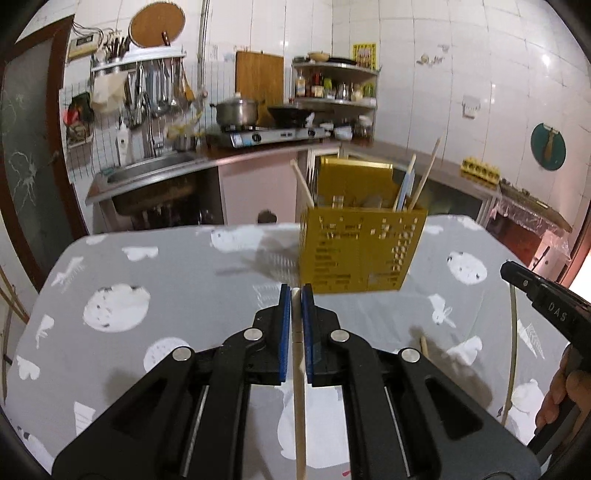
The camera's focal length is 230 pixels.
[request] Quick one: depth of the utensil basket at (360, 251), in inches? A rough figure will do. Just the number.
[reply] 11
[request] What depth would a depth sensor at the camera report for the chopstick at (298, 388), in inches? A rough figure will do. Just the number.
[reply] 4
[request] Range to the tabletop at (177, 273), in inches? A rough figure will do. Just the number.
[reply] 12
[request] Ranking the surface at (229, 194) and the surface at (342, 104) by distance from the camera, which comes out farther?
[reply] surface at (342, 104)
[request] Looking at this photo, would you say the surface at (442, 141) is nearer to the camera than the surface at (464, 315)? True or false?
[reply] False.
